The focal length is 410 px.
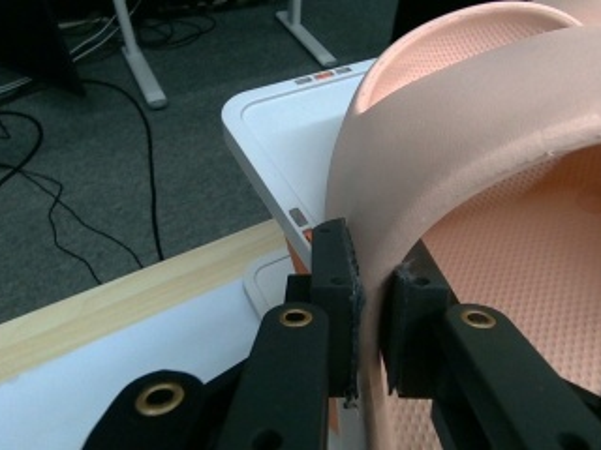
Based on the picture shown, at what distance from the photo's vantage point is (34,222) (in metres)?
1.21

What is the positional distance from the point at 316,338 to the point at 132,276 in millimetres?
337

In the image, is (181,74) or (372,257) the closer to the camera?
(372,257)

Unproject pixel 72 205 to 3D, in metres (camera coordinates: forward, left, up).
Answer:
(1.258, 0.681, 0.059)

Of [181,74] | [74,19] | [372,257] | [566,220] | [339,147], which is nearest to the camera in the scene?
[372,257]

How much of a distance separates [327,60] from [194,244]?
3.481ft

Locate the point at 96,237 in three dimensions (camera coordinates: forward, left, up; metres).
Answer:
(1.193, 0.578, -0.035)

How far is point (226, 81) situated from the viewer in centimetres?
168.6

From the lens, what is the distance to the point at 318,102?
0.719 feet

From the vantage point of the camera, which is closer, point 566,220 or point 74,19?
point 566,220

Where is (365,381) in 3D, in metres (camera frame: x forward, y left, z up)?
(0.085, -0.014, -0.033)

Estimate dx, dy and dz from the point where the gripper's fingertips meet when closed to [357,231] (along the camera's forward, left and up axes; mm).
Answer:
(-16, 3, 6)

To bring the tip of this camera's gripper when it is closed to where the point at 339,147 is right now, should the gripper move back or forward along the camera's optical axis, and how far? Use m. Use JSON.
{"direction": "forward", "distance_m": 0.036}

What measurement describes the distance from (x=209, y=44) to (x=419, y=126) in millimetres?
1976

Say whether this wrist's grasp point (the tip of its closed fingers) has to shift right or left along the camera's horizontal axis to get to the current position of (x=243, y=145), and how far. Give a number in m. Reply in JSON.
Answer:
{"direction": "left", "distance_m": 0.043}

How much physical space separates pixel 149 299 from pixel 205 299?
5.5 centimetres

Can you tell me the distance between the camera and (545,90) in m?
0.08

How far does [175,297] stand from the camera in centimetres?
35.3

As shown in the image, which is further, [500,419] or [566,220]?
[566,220]

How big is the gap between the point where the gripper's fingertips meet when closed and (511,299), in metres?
0.09

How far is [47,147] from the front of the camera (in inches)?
55.06

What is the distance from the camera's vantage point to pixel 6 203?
124.8cm

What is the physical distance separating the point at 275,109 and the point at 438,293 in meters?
0.16

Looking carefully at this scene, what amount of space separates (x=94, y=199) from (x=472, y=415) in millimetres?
1379

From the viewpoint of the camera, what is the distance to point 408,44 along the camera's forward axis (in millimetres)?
160

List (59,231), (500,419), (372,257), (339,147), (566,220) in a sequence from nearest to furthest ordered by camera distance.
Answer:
(500,419)
(372,257)
(339,147)
(566,220)
(59,231)

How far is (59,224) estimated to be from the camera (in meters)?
1.22
